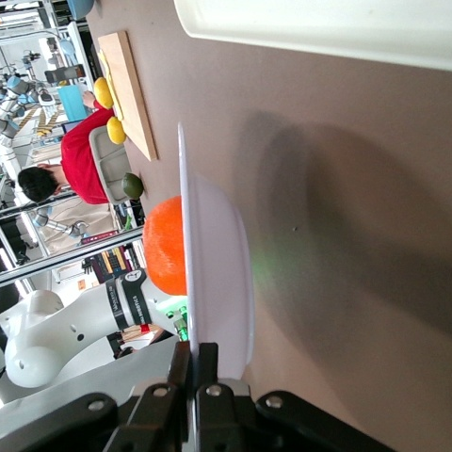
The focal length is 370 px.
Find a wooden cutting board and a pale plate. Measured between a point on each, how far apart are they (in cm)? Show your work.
Wooden cutting board: pixel (116, 49), depth ≈ 69.3 cm
Pale plate: pixel (216, 245), depth ≈ 17.8 cm
Offset across the image ≈ 40.3 cm
Depth offset = 69.3 - 17.8 = 51.5 cm
Total distance = √(offset across the image² + depth offset²) = √(40.3² + 51.5²) = 65.4 cm
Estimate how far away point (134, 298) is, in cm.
76.9
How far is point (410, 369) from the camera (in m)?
0.209
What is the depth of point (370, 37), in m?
0.153
